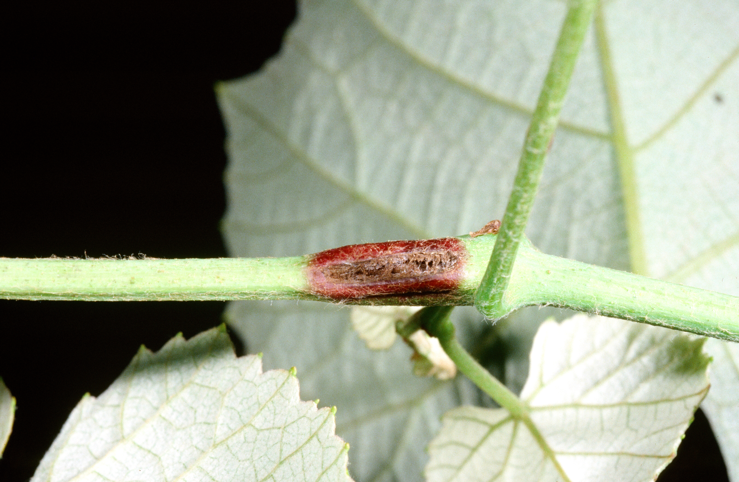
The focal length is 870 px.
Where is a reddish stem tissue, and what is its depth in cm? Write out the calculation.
Location: (387, 268)
Edge pixels: (307, 276), (465, 261)
Apparent span = √((465 - 307)² + (276 - 261)²) = 159 px
Actual span ≈ 1.8 cm
Distance from the camera = focal length · actual span / apparent span = 870 · 1.8 / 159 = 9.8 cm
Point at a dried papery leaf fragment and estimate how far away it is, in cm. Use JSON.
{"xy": [430, 357], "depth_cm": 11.8}
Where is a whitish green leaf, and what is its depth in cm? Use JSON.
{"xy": [379, 323], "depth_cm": 12.3}
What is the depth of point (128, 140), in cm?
15.4
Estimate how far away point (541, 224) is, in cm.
14.0
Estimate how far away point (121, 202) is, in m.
0.154
